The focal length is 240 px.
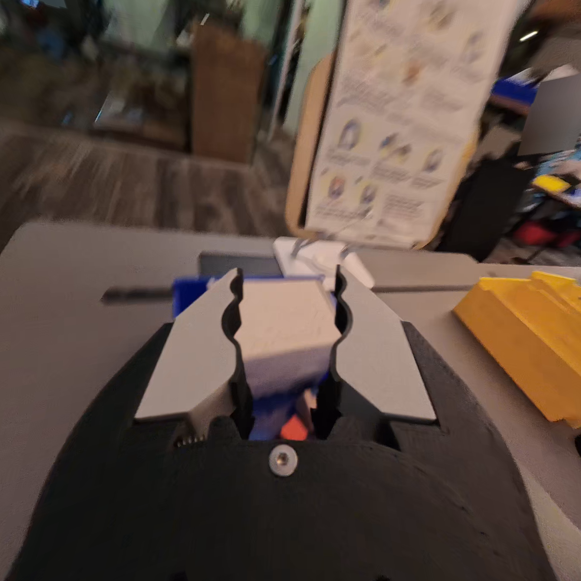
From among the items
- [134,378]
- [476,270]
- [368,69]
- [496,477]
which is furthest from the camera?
[476,270]

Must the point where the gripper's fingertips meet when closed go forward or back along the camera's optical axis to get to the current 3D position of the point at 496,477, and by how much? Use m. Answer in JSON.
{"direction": "back", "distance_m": 0.102}

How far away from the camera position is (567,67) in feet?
5.676

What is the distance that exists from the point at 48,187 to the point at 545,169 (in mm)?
5880

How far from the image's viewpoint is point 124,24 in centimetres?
386.5

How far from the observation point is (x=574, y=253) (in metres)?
4.098

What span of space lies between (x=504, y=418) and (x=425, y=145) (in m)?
0.487

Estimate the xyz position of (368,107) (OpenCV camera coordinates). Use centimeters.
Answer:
(10.7, -25.1, 33.5)

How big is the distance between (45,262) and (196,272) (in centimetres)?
21.1

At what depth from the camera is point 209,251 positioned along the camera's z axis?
492 millimetres

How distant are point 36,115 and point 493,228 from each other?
3.494 m

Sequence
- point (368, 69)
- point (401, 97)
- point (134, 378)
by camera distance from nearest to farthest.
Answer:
point (134, 378) → point (368, 69) → point (401, 97)

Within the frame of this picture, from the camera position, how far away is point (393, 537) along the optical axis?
4.1 cm

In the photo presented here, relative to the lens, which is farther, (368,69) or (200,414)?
(368,69)

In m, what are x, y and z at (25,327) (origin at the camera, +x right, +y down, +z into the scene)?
(-0.324, 0.045, 0.298)

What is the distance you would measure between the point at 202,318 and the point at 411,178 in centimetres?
44.9

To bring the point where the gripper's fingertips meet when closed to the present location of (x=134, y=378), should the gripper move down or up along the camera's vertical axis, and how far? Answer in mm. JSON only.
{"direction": "down", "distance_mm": 40}

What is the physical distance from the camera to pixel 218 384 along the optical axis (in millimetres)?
69

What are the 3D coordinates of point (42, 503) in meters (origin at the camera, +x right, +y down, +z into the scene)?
(-0.049, 0.042, 0.048)

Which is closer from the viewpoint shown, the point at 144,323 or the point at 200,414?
the point at 200,414

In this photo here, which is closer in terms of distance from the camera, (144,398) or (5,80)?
(144,398)

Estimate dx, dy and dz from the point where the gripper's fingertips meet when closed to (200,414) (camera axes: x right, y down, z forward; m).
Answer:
(-0.023, 0.047, -0.088)

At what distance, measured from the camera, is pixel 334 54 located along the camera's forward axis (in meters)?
0.296

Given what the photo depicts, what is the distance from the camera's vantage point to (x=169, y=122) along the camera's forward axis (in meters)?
2.471

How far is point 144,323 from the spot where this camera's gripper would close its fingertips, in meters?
0.292

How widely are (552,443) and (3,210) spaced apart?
7.541 ft

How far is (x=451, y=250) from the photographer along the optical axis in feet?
3.484
